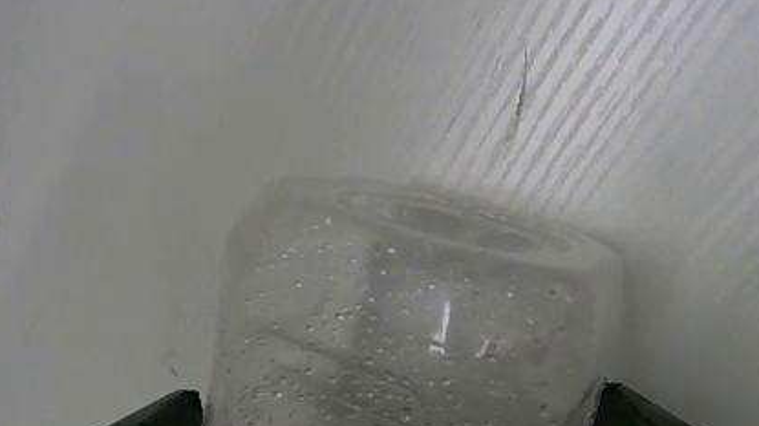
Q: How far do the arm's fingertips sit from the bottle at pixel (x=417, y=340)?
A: approximately 0.033 m
